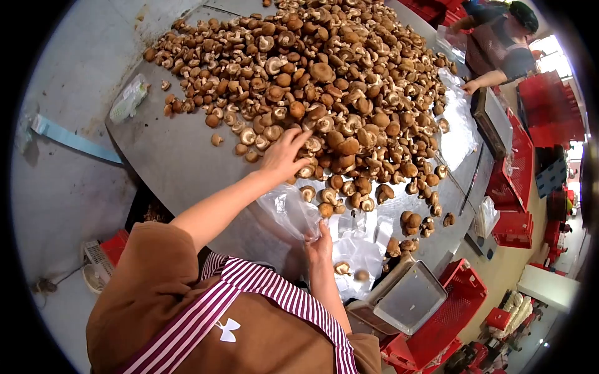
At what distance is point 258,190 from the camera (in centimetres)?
41.0

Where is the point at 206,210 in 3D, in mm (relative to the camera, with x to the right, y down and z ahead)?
(-203, 51, 359)

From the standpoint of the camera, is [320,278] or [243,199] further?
[320,278]

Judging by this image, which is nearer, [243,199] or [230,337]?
[230,337]

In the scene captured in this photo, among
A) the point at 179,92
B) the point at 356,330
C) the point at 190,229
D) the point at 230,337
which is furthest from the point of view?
the point at 356,330

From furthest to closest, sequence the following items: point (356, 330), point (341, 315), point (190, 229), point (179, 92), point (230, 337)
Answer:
point (356, 330) → point (179, 92) → point (341, 315) → point (190, 229) → point (230, 337)

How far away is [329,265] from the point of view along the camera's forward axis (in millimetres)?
472

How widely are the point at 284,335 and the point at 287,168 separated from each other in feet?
1.117

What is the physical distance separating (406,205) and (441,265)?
389mm

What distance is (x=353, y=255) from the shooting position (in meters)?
0.610

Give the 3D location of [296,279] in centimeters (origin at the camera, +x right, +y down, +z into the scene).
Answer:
(-2.7, 31.5, 59.2)

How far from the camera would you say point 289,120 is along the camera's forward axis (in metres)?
0.543

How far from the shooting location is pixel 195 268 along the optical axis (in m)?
0.264

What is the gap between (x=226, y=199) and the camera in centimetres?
38.3

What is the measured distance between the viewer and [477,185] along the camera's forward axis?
66.0 cm

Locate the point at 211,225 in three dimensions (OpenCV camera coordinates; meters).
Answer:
(-0.190, 0.082, 0.359)

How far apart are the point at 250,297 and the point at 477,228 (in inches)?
89.94

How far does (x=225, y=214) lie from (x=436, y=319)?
134.4 cm

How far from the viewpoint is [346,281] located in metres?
0.597

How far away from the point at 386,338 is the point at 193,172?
1112mm

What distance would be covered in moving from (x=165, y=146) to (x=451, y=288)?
176.7cm

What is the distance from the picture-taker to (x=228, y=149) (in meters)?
0.574
